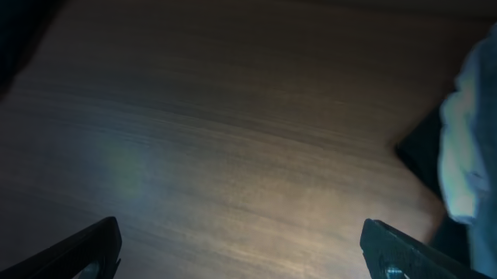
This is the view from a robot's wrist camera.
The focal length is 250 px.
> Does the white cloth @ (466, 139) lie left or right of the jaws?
Right.
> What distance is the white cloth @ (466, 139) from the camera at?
27.5 cm.
